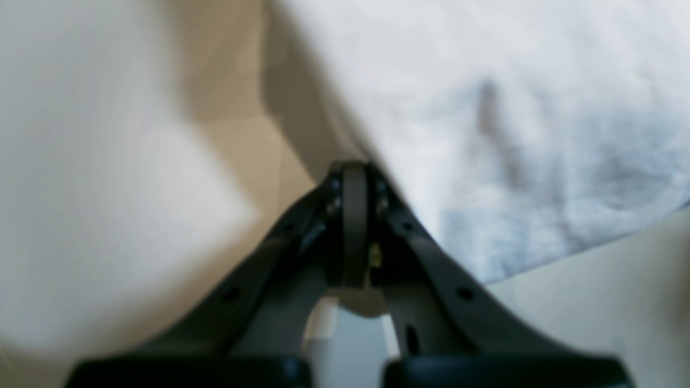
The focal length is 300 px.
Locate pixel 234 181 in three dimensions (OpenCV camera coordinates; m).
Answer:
(-0.044, -0.005, 0.122)

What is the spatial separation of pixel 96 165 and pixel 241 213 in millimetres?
60

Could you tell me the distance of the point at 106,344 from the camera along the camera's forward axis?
0.389 feet

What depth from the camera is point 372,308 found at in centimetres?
12.2

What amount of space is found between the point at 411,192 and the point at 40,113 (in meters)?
0.149

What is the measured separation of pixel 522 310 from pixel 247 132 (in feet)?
0.446

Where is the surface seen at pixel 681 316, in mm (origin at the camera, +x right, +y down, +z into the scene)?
(149, 54, 125)

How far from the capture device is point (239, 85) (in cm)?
12.4

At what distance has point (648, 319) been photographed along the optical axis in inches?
4.91

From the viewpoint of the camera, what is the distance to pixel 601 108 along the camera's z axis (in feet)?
0.409

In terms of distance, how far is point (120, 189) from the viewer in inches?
4.72

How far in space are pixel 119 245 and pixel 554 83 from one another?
191mm

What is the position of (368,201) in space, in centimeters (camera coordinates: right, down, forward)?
(0.8, 0.3, 10.2)

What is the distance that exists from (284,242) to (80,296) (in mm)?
99

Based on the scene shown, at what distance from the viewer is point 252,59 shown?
0.407ft

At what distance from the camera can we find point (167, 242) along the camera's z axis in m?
0.120

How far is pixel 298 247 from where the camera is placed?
8.0cm
